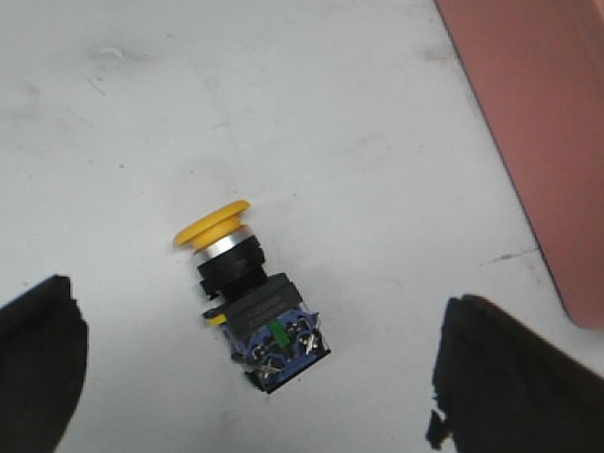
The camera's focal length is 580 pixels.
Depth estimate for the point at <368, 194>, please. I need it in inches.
About 12.0 inches
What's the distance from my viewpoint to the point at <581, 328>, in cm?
About 31.2 centimetres
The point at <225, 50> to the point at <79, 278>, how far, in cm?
About 13.7 centimetres
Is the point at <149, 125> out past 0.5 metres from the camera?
No
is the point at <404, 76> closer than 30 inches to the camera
Yes
